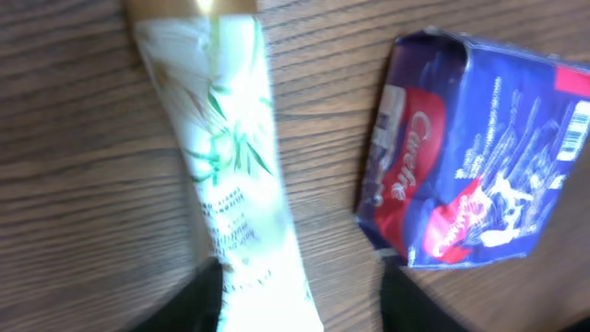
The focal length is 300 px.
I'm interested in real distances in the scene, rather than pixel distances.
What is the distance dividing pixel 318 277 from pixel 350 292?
0.532 feet

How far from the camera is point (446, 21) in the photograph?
0.178 m

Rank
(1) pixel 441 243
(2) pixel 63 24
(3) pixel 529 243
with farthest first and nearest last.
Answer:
(3) pixel 529 243 > (1) pixel 441 243 > (2) pixel 63 24

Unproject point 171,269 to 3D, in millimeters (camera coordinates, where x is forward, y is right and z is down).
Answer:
(183, -78, 63)

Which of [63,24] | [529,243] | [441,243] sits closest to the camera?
[63,24]

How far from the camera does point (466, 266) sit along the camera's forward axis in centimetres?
17.2

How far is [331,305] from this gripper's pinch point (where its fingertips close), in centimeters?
16.4

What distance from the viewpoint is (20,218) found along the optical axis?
0.148 metres

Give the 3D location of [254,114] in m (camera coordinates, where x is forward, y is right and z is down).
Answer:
(0.122, -0.017, -0.021)

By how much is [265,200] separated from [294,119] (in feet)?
0.184

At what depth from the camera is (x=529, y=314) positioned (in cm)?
34.6

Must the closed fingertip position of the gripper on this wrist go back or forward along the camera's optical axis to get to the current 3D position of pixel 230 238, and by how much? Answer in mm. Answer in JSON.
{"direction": "forward", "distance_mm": 39}

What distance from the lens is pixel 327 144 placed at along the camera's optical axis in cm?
18.4

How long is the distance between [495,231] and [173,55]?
184 mm

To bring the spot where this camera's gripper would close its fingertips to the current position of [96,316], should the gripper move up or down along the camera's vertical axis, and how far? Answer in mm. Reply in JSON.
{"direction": "down", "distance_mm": 57}

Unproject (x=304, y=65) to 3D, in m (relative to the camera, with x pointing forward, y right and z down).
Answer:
(0.162, 0.004, -0.056)

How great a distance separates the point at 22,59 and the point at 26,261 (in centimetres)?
10.4

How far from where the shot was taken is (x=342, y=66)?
169mm

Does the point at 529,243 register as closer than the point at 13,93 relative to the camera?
No

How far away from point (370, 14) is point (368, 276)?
187 mm

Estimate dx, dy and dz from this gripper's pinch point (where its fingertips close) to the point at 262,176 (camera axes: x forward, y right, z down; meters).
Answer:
(0.038, -0.014, -0.030)

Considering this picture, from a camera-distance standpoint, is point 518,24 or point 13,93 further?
point 518,24

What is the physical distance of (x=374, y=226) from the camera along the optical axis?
0.181 m

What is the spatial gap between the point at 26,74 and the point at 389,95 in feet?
0.570

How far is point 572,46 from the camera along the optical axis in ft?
0.703

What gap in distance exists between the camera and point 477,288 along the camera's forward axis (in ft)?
0.958

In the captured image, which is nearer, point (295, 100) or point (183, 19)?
point (183, 19)
